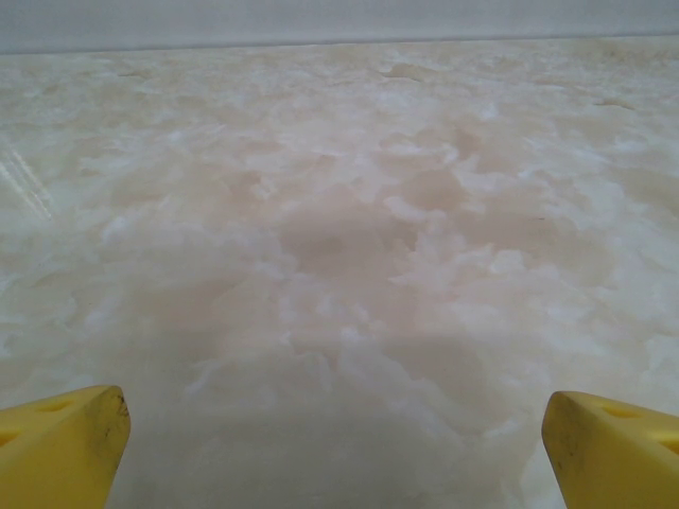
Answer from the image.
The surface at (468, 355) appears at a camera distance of 18 cm.
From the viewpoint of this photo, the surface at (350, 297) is 20 cm away.
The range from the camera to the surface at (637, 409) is 8 cm.
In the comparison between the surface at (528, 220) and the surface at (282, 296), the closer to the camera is the surface at (282, 296).
